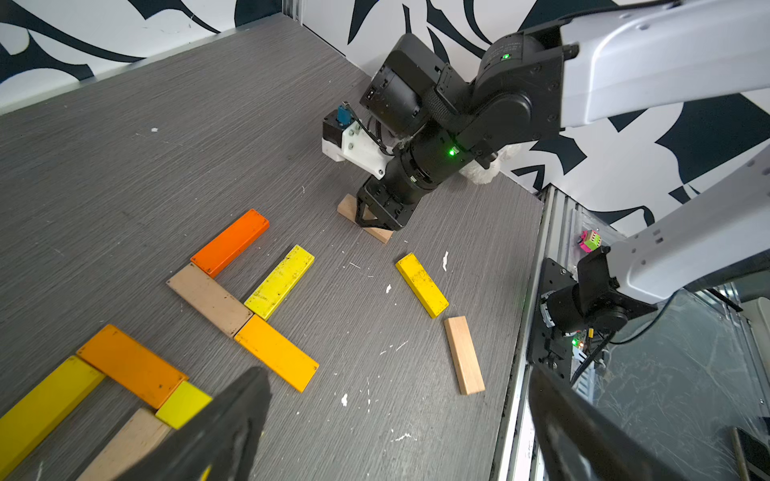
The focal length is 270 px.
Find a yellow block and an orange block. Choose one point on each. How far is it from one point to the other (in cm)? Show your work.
Yellow block: at (268, 296), depth ≈ 31.5 cm
Orange block: at (113, 353), depth ≈ 24.7 cm
Difference across the image ≈ 11.7 cm
Depth difference = 31.5 - 24.7 = 6.8 cm
Straight-line distance = √(difference across the image² + depth difference²) = √(11.7² + 6.8²) = 13.5 cm
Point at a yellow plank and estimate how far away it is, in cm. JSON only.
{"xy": [410, 267], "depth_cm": 39.8}
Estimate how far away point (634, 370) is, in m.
0.462
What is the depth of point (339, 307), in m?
0.350
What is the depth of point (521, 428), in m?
0.353
